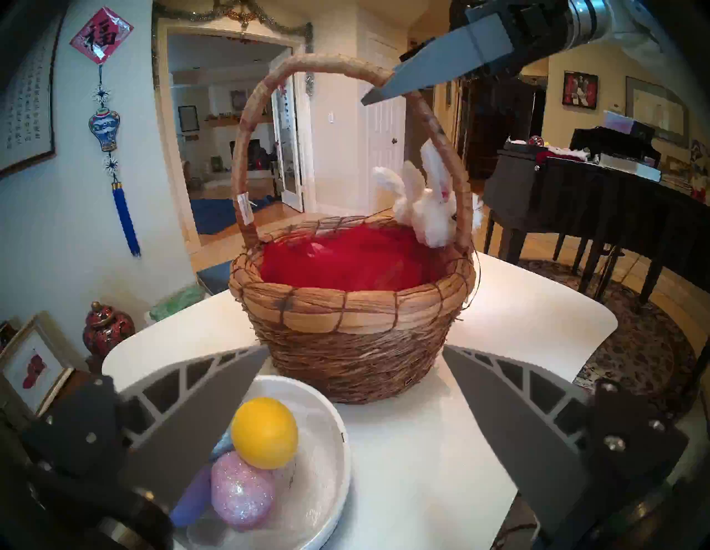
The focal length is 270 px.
A straight line from the pink glitter egg at column 241, row 487 to the yellow egg at column 265, row 431 would be 1.5 inches long.
The purple egg at column 192, row 498 and the black piano at column 595, row 192 sit about 52.5 inches from each other.
Of the surface at column 379, row 273 and the purple egg at column 192, row 498, the shallower in depth is the purple egg at column 192, row 498.
The range from the camera to the black piano at column 595, row 192 is 34.6 inches.
The direct distance between the surface at column 530, row 105 and the surface at column 139, row 227 works out to 202.1 inches.
Looking at the yellow egg at column 265, row 431 and the surface at column 134, row 316, the camera sits closer to the yellow egg at column 265, row 431.
